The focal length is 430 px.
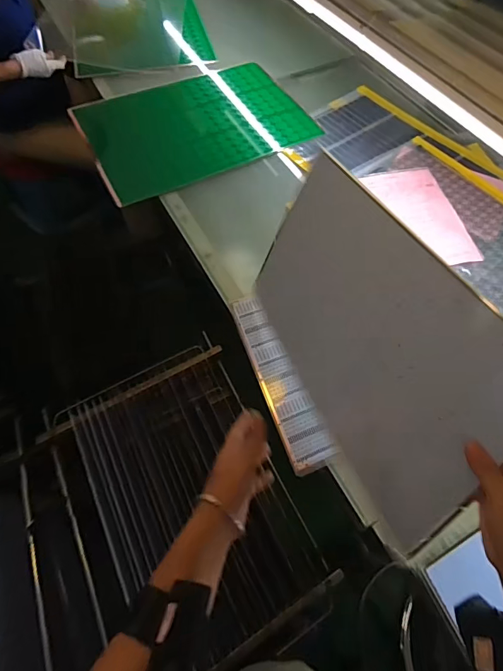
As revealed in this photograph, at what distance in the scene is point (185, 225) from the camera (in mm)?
934

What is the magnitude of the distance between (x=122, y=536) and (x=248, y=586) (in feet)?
0.724

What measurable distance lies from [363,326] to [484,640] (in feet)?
1.056

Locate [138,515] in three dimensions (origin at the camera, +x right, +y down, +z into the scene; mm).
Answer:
(-178, 292, 808)

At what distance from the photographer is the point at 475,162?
968 mm

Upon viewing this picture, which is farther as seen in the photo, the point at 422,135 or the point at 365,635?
the point at 365,635

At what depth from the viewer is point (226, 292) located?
0.830m

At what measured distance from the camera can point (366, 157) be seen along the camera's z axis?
0.985m

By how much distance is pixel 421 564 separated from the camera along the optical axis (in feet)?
1.971

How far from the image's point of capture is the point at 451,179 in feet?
3.043

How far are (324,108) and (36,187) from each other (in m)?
0.978

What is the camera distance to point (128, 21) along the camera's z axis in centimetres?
158.6

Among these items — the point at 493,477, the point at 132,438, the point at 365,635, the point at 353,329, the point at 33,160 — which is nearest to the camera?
the point at 493,477

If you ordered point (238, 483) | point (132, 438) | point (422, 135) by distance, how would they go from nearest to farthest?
point (238, 483), point (132, 438), point (422, 135)

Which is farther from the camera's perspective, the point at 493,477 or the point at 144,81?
the point at 144,81

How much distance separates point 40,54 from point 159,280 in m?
0.737

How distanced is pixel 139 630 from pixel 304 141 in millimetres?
988

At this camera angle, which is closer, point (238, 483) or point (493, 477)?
point (493, 477)

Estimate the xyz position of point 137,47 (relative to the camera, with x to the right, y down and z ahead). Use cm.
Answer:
(-45.1, -118.1, 168.2)

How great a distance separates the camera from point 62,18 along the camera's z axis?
4.407ft

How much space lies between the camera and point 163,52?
5.815 feet

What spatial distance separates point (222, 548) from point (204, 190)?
78.4cm

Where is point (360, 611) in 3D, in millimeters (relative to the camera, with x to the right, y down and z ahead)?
(283, 666, 1117)
